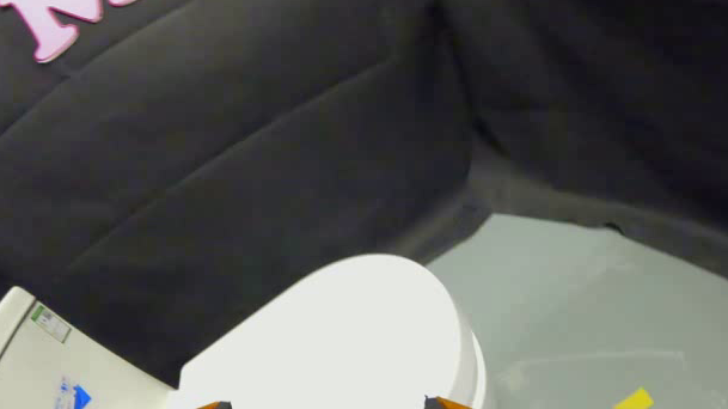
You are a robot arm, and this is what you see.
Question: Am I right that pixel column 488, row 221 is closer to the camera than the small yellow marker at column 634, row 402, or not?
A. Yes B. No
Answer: B. No

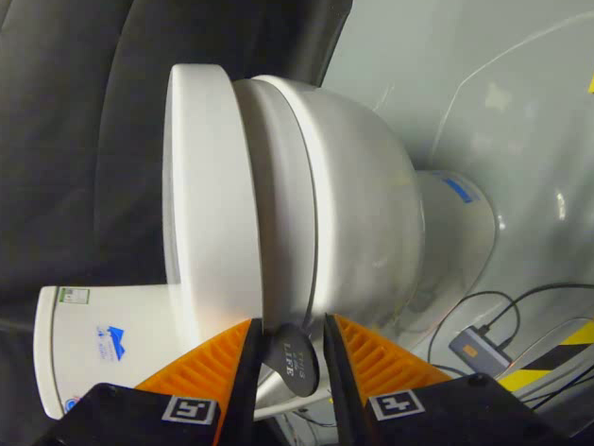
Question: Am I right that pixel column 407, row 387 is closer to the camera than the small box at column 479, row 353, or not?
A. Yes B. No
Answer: A. Yes

